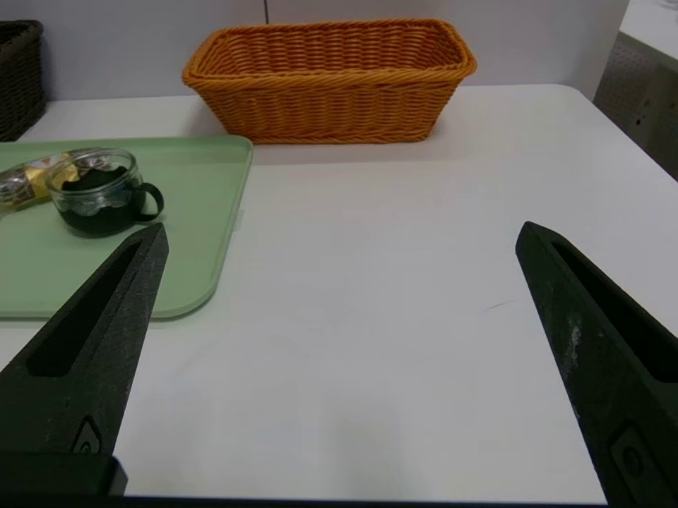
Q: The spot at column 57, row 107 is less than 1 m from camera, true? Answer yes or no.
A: Yes.
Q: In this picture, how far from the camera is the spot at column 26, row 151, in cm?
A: Looks like 49.6 cm.
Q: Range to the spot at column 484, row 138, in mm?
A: I'd say 510 mm.
